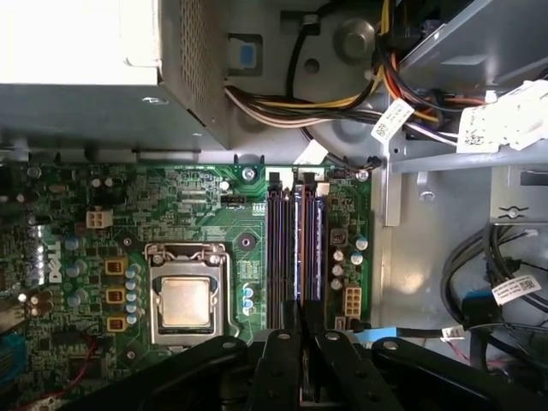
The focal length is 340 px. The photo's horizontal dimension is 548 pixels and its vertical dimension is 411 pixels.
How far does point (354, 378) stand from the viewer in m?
0.085

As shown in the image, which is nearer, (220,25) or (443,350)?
(220,25)

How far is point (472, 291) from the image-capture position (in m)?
0.246

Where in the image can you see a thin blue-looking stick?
(320, 244)

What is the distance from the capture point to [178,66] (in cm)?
8.5

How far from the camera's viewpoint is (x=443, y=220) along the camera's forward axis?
0.790ft

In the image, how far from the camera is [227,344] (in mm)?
106

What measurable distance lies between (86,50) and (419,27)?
0.140 metres

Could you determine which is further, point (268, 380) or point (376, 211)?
point (376, 211)

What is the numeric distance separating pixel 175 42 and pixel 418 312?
0.781 feet

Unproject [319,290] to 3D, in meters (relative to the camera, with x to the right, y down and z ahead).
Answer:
(0.027, 0.049, 0.203)

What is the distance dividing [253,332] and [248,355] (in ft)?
0.400

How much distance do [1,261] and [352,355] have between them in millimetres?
227

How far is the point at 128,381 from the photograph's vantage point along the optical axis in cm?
8.3

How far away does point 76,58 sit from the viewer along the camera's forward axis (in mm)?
69

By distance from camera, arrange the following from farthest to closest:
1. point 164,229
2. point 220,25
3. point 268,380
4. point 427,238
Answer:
1. point 427,238
2. point 164,229
3. point 220,25
4. point 268,380

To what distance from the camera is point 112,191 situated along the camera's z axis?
8.34 inches

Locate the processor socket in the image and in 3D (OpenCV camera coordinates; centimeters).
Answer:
(186,301), at (-5.6, 5.9, 21.5)

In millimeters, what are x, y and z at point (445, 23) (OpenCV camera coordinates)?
(68, -74, 133)
